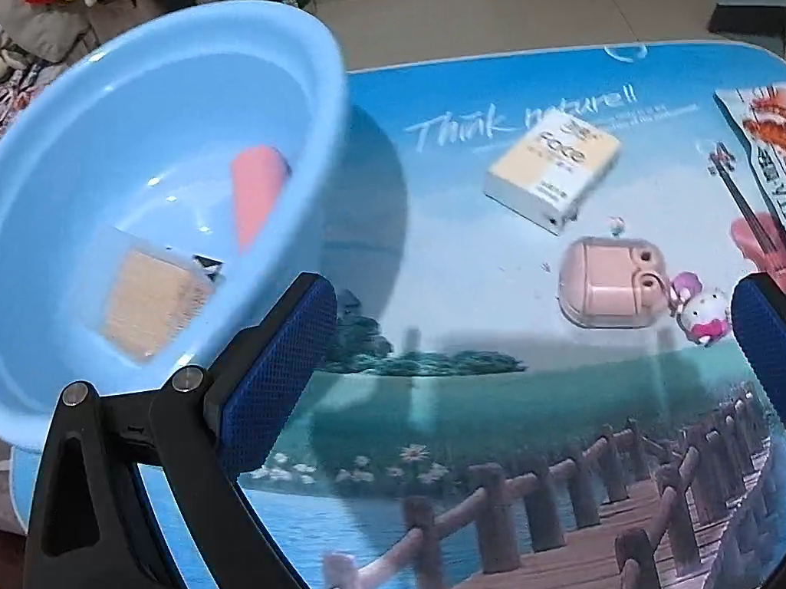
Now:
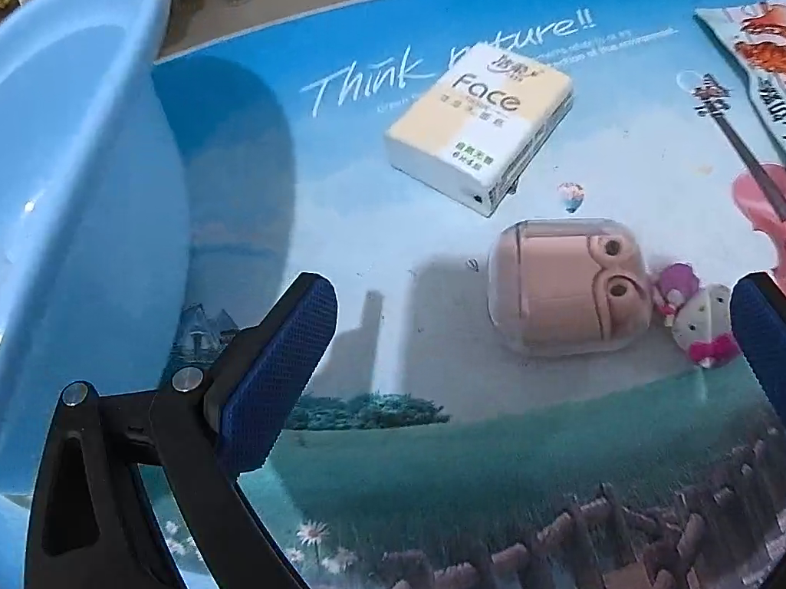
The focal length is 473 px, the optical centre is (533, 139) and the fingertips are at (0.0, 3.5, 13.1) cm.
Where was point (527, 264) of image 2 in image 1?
[588, 263]
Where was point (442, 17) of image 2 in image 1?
[516, 82]
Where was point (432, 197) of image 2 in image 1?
[515, 218]
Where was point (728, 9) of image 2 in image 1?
[741, 91]
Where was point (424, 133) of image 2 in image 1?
[516, 172]
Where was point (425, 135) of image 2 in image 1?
[517, 174]
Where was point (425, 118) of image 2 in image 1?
[516, 162]
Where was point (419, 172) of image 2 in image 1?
[507, 199]
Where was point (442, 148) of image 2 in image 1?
[530, 184]
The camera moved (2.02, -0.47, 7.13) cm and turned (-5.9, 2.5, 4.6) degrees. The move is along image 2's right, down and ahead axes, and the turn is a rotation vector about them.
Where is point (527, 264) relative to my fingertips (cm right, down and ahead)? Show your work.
Same point in image 1: (588, 263)
Lens distortion: small
Without the rotation = (588, 263) rotated by (5.9, -2.5, -4.6) degrees = (574, 208)
Disparity in y = 208 − 264 = -56 px
Pixels from centre = 208 − 139 = 69 px
Depth = (focal length × move down − pixels from centre × move ahead) ÷ disparity = (473 × (-0.47) − 69 × 7.13) ÷ (-56) = (-222.31 − 491.97) ÷ (-56) = -714.28 ÷ (-56) = 12.8 cm
Right of the camera = (x − centre x) × depth ÷ focal length = (527 − 533) × 12.8 ÷ 473 = -0.2 cm
Down from the camera = (y − centre y) × depth ÷ focal length = (264 − 139) × 12.8 ÷ 473 = 3.4 cm
Offset = (right, down, depth) − fingertips = (-0.2, 3.4, 12.8) − (0.0, 3.5, 13.1) = (-0.2, -0.1, -0.3) cm
Would the fingertips close on that exact spot? yes
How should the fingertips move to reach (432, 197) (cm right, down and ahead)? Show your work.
Same point in image 1: (515, 218)
Lens distortion: small
Without the rotation = (515, 218) rotated by (5.9, -2.5, -4.6) degrees = (499, 171)
Disparity in x = 499 − 432 = 67 px
Pixels from centre = 499 − 533 = -34 px
Depth = (focal length × move right − pixels from centre × move ahead) ÷ disparity = (473 × 2.02 − (-34) × 7.13) ÷ 67 = (955.46 − (-242.42)) ÷ 67 = 1197.88 ÷ 67 = 17.9 cm
Right of the camera = (x − centre x) × depth ÷ focal length = (432 − 533) × 17.9 ÷ 473 = -3.8 cm
Down from the camera = (y − centre y) × depth ÷ focal length = (197 − 139) × 17.9 ÷ 473 = 2.2 cm
Offset = (right, down, depth) − fingertips = (-3.8, 2.2, 17.9) − (0.0, 3.5, 13.1) = (-3.8, -1.3, 4.8) cm
Would the fingertips close on that exact spot? no
